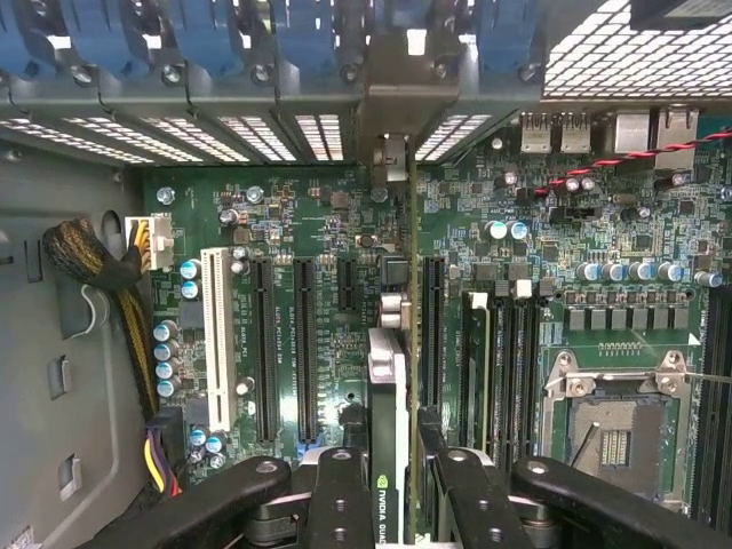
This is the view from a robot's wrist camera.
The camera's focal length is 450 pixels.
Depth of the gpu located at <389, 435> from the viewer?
approximately 13.1 centimeters
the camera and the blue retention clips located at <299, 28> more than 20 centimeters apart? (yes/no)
no
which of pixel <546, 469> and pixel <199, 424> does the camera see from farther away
pixel <199, 424>
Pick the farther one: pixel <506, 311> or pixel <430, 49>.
pixel <506, 311>
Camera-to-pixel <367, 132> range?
approximately 13.3 centimeters
